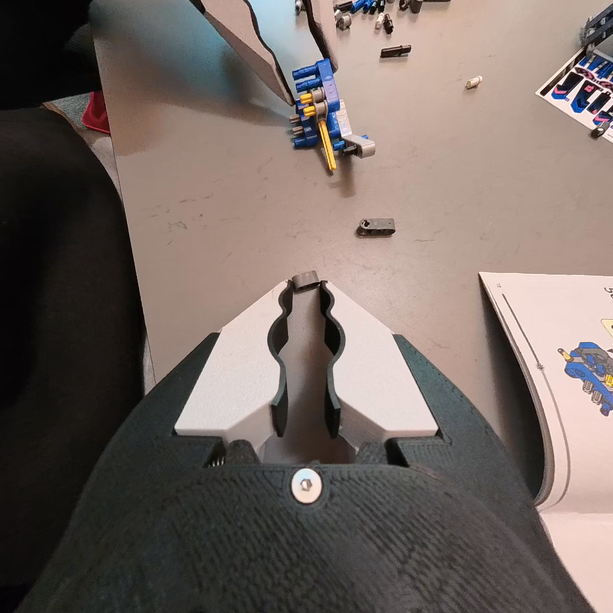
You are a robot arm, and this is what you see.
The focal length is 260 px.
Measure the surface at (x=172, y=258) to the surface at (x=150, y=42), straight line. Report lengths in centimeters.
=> 19.7
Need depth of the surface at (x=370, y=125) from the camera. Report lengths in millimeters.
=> 192
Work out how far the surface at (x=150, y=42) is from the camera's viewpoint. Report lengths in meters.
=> 0.209
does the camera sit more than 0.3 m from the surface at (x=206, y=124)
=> no
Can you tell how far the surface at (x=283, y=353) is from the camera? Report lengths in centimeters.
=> 14.5
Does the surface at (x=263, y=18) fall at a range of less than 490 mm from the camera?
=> yes
